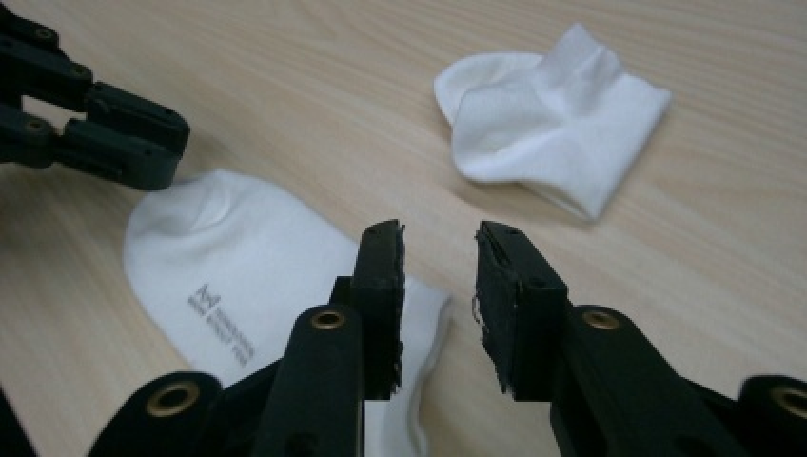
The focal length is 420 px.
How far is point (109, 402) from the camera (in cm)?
16.1
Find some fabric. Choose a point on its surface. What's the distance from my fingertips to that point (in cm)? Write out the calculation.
Where the fingertips would meet: pixel (435, 252), depth ≈ 11.2 cm
Fabric: pixel (552, 117), depth ≈ 18.6 cm
Ahead = object depth - fingertip depth = 18.6 - 11.2 = 7.4 cm
Right of the fingertips ≈ 5.9 cm
Down from the fingertips ≈ -5.7 cm
Distance = sqrt(ahead^2 + right^2 + down^2) = sqrt(7.4^2 + 5.9^2 + (-5.7)^2) = 11.0 cm
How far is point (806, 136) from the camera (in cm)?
18.5
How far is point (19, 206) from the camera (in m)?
0.221
